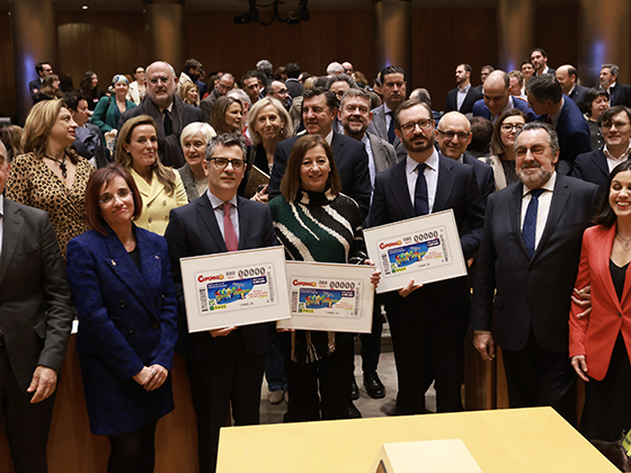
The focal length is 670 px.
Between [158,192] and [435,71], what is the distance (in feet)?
50.0

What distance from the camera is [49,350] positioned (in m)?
2.59

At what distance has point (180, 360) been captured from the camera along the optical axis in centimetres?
305

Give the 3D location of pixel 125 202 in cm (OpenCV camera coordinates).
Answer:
(-77, -14, 270)

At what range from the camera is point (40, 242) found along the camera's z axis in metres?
2.63

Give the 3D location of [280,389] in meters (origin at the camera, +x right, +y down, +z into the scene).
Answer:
(-0.23, 0.98, 4.30)

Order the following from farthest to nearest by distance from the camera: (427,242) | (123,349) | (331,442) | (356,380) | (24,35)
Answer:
(24,35) > (356,380) > (427,242) > (123,349) > (331,442)

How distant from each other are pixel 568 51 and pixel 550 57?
55 centimetres

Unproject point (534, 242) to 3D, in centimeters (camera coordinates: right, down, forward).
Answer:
(98, 3, 303)

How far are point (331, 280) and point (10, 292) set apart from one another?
4.35 ft

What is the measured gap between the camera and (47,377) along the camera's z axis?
8.47ft

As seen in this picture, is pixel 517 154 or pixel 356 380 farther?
pixel 356 380

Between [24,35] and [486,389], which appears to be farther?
[24,35]

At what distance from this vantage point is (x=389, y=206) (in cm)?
336

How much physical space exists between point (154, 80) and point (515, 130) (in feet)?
8.68

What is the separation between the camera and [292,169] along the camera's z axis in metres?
3.15

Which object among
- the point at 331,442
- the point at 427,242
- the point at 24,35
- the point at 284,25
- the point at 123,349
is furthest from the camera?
the point at 284,25

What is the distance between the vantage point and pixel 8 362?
2.55 m

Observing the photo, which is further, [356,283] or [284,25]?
[284,25]

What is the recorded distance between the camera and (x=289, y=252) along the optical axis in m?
3.16

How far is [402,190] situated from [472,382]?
124cm

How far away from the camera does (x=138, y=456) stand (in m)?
2.81

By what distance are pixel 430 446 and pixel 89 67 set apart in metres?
16.6
